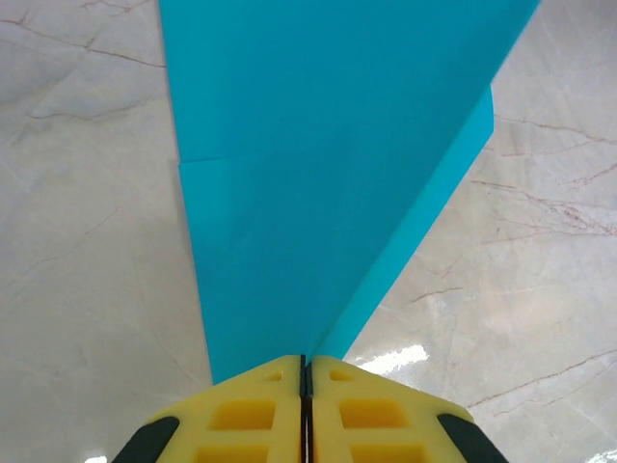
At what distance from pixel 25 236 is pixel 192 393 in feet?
0.182

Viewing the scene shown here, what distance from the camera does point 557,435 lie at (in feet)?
0.417

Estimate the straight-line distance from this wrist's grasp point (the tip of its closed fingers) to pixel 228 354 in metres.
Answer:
0.022

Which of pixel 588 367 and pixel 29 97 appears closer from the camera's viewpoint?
pixel 29 97

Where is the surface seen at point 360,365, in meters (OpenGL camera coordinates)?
(0.017, -0.038, -0.109)

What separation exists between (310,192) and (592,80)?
114mm

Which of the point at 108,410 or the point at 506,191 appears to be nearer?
the point at 108,410

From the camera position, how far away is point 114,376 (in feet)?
0.304

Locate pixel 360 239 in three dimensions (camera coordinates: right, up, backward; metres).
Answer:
(0.017, -0.002, -0.110)

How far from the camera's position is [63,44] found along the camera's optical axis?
0.091 m

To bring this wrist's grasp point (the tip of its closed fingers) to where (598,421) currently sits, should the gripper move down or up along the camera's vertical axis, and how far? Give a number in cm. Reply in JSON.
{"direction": "down", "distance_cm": 3.1}

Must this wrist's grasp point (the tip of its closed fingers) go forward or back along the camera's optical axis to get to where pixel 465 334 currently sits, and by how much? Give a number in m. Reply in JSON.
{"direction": "forward", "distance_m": 0.026}

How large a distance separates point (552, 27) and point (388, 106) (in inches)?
2.82

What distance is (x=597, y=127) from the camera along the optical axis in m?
0.134

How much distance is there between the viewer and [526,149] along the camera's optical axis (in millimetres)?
126

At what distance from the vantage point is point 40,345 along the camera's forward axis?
8.9 centimetres

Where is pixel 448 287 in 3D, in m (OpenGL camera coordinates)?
(0.045, -0.017, -0.117)

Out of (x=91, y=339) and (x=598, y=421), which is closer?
(x=91, y=339)

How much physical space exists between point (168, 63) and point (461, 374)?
12.4cm

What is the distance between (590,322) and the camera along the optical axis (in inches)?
5.19

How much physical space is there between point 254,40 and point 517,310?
0.382 ft

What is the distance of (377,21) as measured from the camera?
0.371ft

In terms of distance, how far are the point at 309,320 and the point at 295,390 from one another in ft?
0.114

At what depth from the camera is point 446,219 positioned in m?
0.118

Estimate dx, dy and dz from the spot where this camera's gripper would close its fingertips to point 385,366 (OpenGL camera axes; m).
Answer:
(0.023, -0.004, -0.019)
